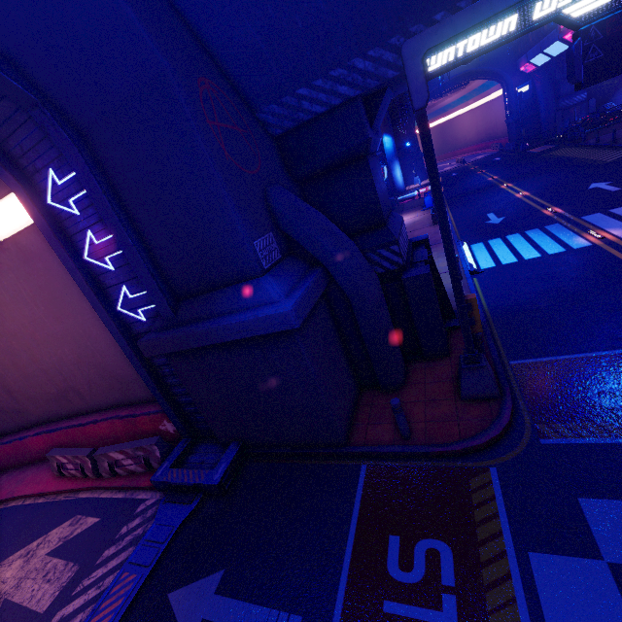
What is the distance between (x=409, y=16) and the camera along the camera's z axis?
19.1ft

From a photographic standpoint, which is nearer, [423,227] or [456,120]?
[423,227]

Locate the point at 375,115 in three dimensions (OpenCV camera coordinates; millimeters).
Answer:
(1646, -4988, 7922)

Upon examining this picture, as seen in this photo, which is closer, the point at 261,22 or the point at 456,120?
the point at 261,22

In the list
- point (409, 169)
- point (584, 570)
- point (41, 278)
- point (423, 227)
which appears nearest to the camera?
point (584, 570)

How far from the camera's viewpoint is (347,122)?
761 centimetres

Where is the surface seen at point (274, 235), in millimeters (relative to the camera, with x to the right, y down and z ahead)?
(-847, -1750, 7227)

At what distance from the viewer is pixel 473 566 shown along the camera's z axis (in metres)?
4.79

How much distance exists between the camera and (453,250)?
6.30 m

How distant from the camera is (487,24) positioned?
4.68 meters

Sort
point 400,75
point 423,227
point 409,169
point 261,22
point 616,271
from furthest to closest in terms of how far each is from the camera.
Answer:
point 409,169, point 423,227, point 616,271, point 400,75, point 261,22

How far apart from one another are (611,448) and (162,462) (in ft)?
34.9

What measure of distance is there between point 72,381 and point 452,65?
46.2 feet

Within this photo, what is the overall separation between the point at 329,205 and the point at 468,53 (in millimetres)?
4688

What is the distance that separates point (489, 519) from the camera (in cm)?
527

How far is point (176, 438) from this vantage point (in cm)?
1035

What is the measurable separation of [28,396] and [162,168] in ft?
38.3

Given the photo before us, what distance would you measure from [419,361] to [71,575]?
10295 millimetres

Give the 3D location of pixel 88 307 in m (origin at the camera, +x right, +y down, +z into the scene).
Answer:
(-6.71, -0.10, 9.40)

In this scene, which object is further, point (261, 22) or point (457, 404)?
point (457, 404)

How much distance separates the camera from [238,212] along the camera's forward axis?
6105 mm

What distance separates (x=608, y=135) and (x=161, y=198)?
40564mm

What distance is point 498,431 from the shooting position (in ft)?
21.1
